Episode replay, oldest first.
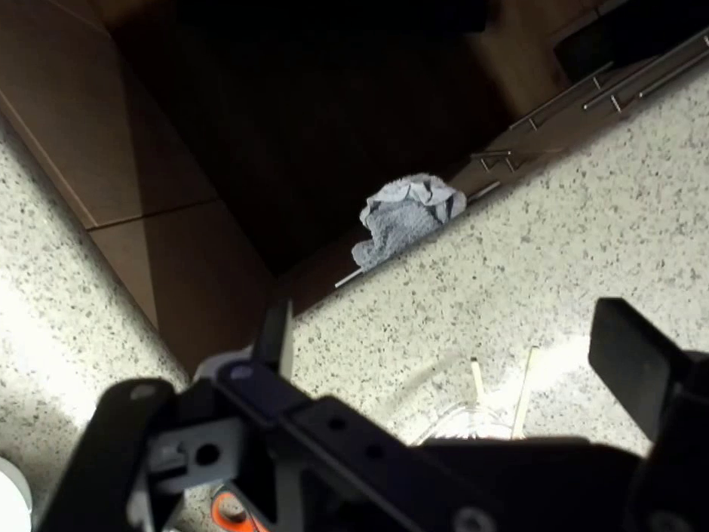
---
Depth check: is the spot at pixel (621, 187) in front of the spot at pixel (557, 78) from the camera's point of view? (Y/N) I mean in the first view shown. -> Y
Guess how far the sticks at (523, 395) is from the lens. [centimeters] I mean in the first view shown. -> Roughly 51.9cm from the viewpoint.
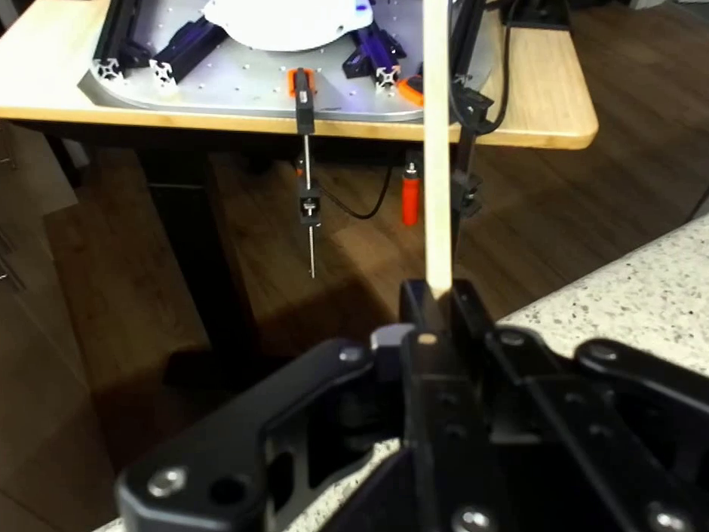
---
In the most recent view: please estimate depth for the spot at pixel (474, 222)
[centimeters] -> Looks like 157.8cm.
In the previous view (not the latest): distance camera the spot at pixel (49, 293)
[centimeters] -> 49.3cm from the camera.
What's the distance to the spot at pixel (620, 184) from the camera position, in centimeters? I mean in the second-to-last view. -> The spot at pixel (620, 184) sits about 49.4cm away.
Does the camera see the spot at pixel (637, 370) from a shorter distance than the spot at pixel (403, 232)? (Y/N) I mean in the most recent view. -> Y
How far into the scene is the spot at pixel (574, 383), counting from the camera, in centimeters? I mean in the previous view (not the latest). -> It's about 52.3cm away.
